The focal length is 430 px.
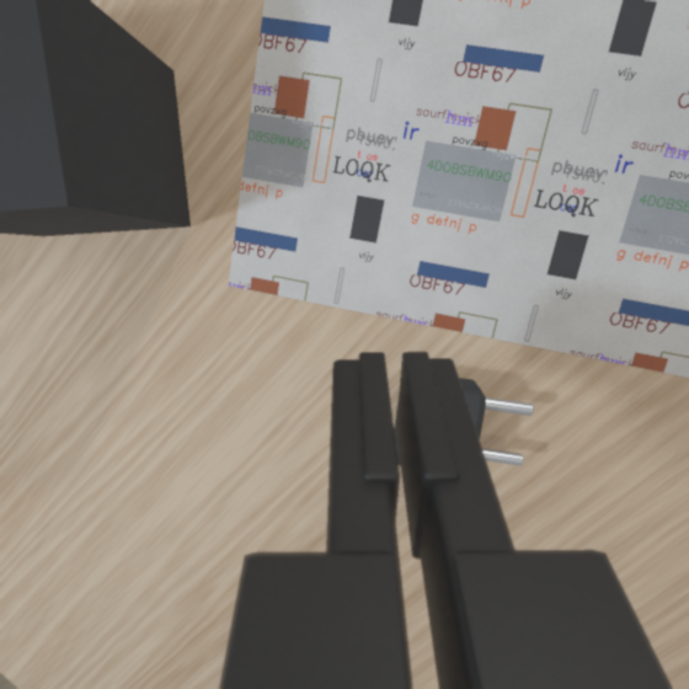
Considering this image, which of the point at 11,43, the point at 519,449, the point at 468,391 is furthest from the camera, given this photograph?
the point at 519,449

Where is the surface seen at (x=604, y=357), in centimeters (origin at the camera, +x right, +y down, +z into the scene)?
(9.3, 0.5, 15.6)

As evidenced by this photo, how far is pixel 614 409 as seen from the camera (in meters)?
0.16

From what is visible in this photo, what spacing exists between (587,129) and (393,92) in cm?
6.6

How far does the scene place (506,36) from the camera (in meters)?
0.14

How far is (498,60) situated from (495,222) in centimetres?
5.1

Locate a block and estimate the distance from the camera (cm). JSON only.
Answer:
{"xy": [85, 126], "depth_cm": 11.3}

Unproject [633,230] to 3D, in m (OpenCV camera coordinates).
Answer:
(0.098, -0.038, 0.147)

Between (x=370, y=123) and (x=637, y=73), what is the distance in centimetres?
8.6

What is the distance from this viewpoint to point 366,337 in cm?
16.6

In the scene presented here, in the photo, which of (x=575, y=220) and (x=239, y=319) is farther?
(x=239, y=319)

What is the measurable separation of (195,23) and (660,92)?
0.518 ft

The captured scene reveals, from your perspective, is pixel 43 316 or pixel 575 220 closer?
pixel 575 220

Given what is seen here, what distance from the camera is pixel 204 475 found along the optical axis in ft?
0.61

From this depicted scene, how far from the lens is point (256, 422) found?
0.586ft

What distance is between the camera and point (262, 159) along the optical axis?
0.16 m

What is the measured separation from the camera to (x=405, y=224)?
156mm

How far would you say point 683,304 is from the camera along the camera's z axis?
0.489ft
